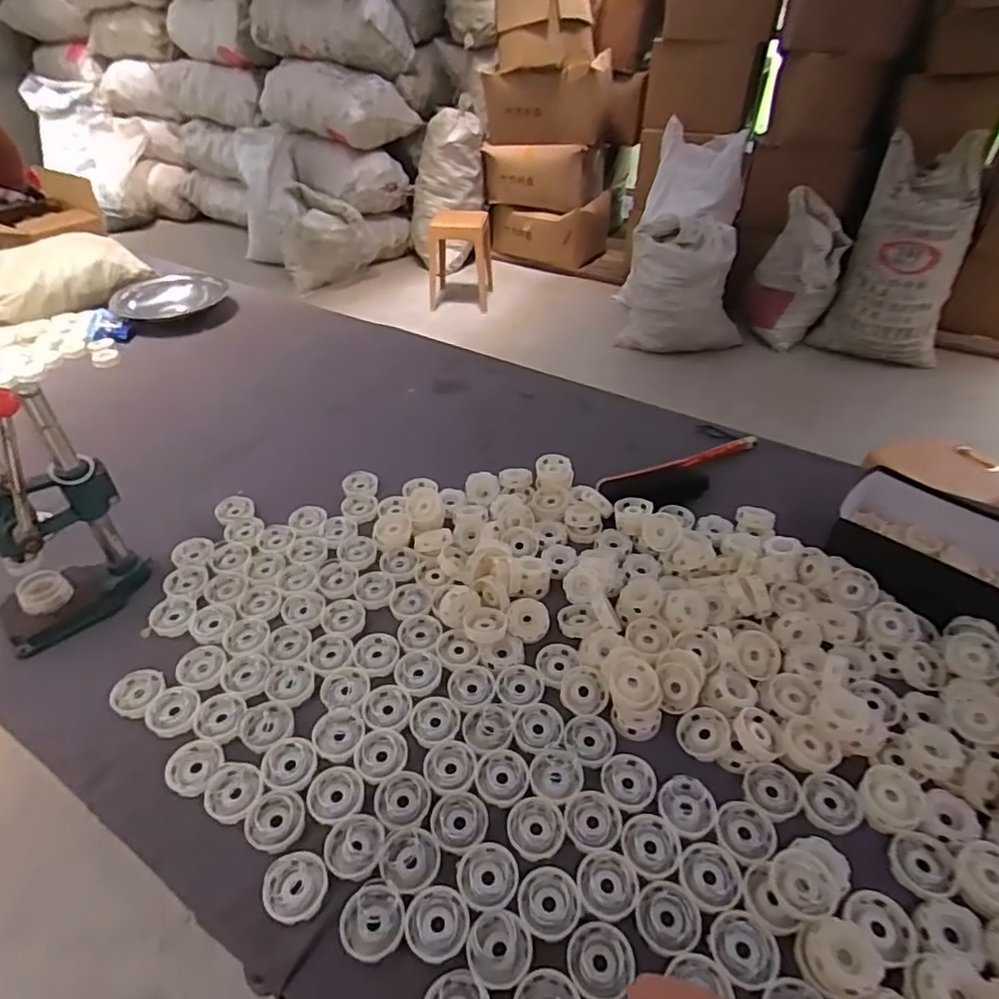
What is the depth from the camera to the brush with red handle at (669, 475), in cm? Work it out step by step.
Edge pixels: (597, 490), (758, 442)
Physical span parallel to the image plane ≈ 26.1 cm
Span in pixels = √((758 - 597)² + (490 - 442)²) = 168 px
Focal length ≈ 610 px
Depth = focal length · physical span / span in pixels = 610 · 26.1 / 168 = 94.8 cm
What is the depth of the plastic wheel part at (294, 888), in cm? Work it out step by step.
Edge pixels: (294, 852), (294, 924)
Physical span parallel to the image plane ≈ 7.4 cm
Span in pixels = 924 - 852 = 72 px
Depth = focal length · physical span / span in pixels = 610 · 7.4 / 72 = 62.7 cm
